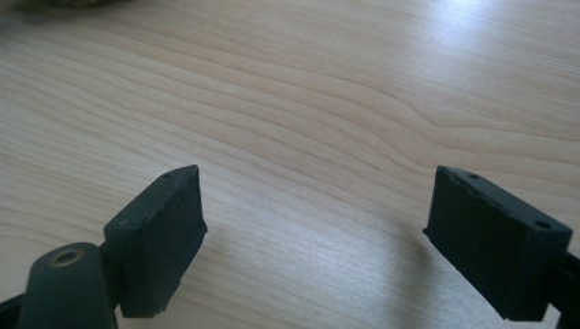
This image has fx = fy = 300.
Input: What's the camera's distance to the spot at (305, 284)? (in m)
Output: 0.101 meters
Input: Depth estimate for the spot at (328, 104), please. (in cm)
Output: 14.5 centimeters
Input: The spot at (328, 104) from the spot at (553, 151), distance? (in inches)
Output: 3.9 inches
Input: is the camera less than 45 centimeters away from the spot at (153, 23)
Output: Yes
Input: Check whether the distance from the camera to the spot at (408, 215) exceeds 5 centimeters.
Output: Yes
